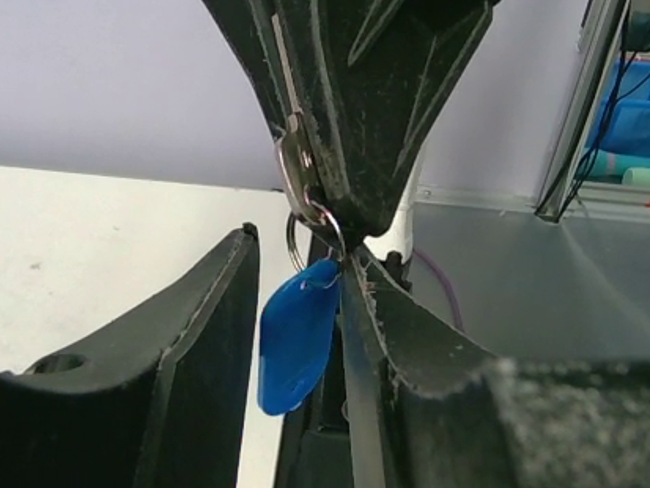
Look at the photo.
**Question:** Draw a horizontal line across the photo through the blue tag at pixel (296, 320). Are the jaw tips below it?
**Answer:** No.

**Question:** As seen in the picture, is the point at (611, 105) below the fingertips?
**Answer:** No.

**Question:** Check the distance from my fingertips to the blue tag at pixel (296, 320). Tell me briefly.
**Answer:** From the end effector fingertips to the blue tag at pixel (296, 320) it is 23 millimeters.

